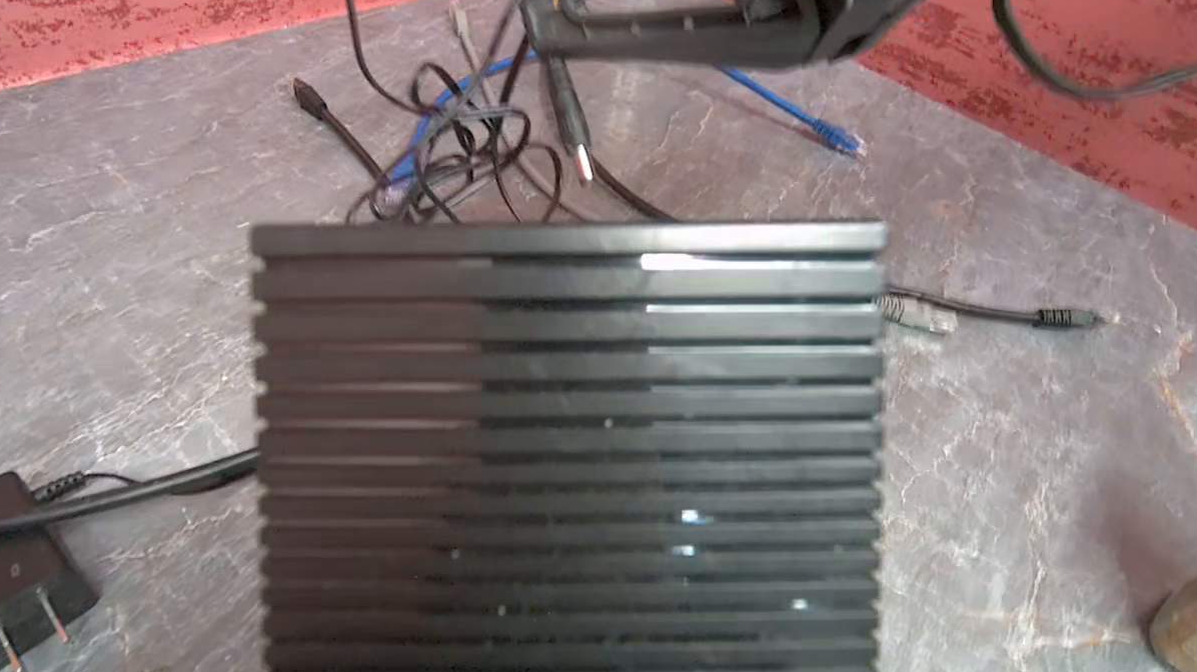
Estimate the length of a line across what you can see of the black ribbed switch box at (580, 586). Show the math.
True size ≈ 6.5 cm
Opposite edges: (263, 586), (879, 586)
Size in pixels = 879 - 263 = 616 px
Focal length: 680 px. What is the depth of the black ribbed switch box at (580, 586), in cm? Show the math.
Depth = focal length · true size / size in pixels = 680 · 6.5 / 616 = 7.2 cm
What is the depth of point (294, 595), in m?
0.071
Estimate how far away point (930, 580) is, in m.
0.272
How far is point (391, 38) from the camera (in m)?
0.549
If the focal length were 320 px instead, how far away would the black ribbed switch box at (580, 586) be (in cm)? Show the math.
Depth = focal length · true size / size in pixels = 320 · 6.5 / 616 = 3.4 cm
